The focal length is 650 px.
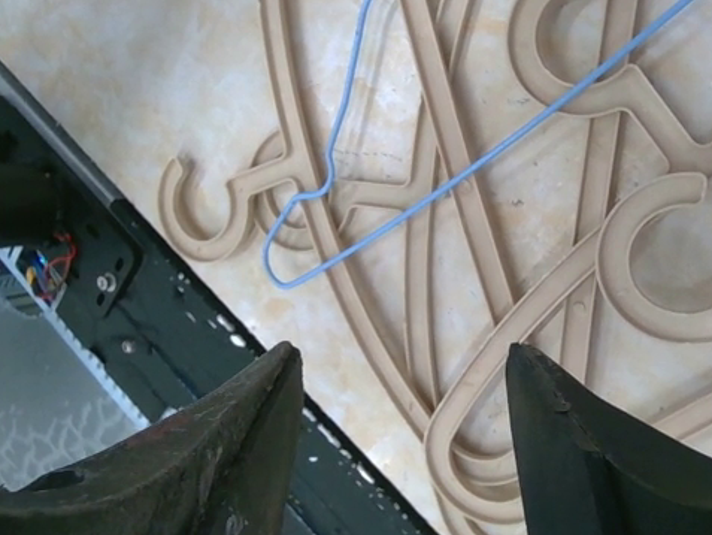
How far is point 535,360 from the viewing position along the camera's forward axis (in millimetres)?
125

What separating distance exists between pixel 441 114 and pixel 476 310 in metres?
0.111

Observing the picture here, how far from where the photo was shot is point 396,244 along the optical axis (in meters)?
0.382

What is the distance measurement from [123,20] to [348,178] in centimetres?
21.3

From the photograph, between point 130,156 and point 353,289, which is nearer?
point 353,289

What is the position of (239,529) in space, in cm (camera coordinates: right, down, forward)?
(-1.7, 3.9, 9.8)

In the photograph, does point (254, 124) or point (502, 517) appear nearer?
point (502, 517)

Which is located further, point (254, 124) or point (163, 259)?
point (163, 259)

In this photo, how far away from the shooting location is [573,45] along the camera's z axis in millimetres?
314

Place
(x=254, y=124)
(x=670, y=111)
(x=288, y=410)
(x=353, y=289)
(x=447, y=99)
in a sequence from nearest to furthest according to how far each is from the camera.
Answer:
(x=288, y=410) < (x=670, y=111) < (x=447, y=99) < (x=353, y=289) < (x=254, y=124)

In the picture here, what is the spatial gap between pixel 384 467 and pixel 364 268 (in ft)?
0.415

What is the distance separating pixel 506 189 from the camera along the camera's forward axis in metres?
0.343

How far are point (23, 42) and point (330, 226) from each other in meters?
0.314

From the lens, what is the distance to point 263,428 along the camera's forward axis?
0.369ft

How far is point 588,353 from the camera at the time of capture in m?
0.327

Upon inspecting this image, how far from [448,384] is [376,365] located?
0.045 metres

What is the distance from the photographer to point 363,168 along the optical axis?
387 mm

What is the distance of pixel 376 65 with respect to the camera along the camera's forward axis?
373 mm

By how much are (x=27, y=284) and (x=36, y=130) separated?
0.414ft

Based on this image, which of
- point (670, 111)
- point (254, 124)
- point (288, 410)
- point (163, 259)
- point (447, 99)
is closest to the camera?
point (288, 410)

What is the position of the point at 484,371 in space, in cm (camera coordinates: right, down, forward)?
(7.2, 5.8, 35.7)

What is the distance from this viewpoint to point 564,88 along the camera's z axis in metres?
0.313

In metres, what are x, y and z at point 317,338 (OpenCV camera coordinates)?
(-0.024, 0.046, 0.421)
